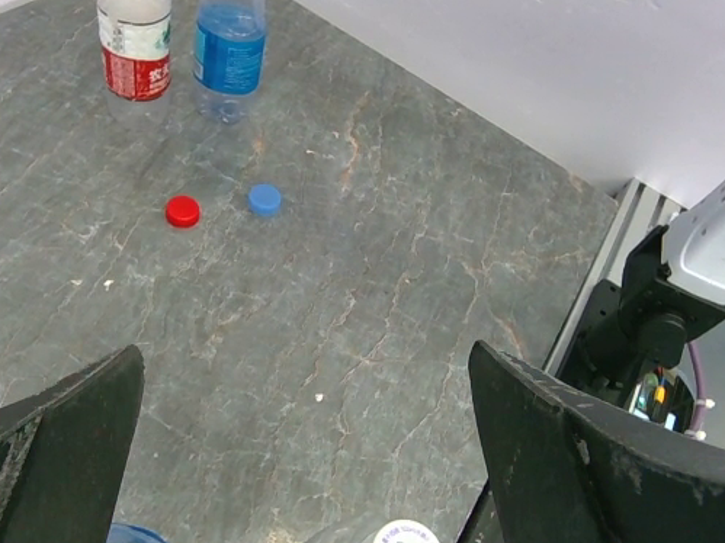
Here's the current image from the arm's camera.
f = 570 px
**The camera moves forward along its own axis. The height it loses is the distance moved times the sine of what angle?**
51°

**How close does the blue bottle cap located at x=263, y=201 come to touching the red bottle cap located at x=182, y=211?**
5.1 centimeters

